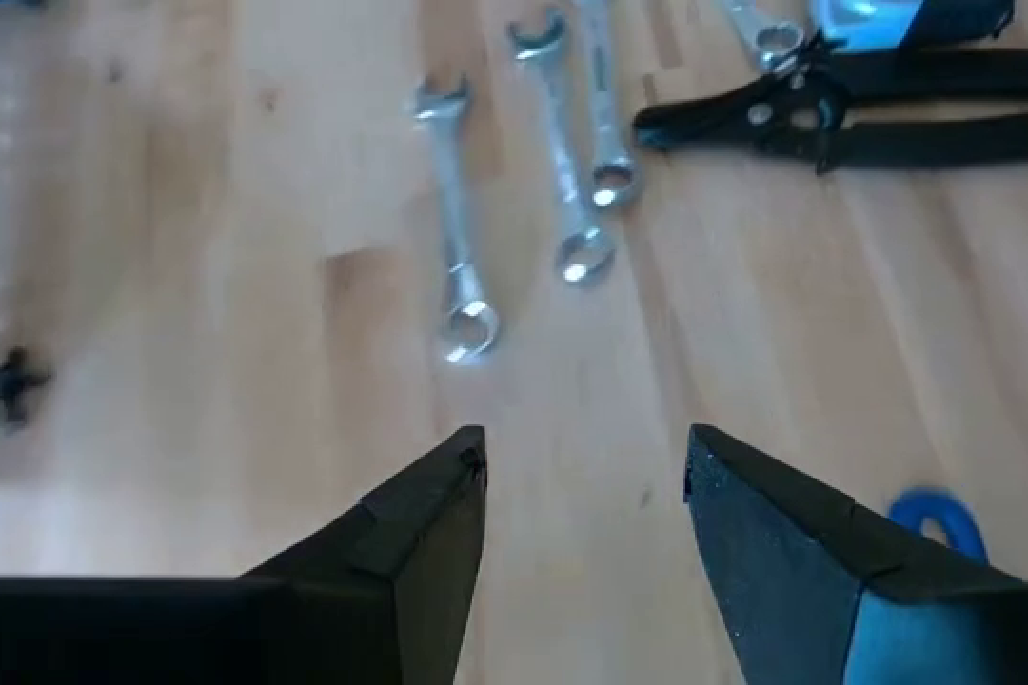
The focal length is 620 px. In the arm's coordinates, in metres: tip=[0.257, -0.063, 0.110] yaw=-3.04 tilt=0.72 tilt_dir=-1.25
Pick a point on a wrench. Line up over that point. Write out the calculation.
Wrench: at (469, 330)
Where the gripper would land: (632, 513)
Offset right in the image ≈ -0.062 m
Offset up in the image ≈ 0.075 m
Image right, in the arm's axes = (cos(yaw), sin(yaw)) = (cos(-3.04), sin(-3.04)) = (-0.995, -0.101)
Image up, in the arm's axes = (-sin(yaw), cos(yaw)) = (0.101, -0.995)
Move = offset right × image right + offset up × image up = -0.062 × (-0.995, -0.101) + 0.075 × (0.101, -0.995) = (0.069, -0.068) m
Goal = tip + move = (0.257, -0.063) + (0.069, -0.068) = (0.326, -0.131) m
Distance to move = √(0.069² + (-0.068)²) = 0.097 m
Lined up before the move (within 0.02 m)? 0.097 ≥ 0.02, so no
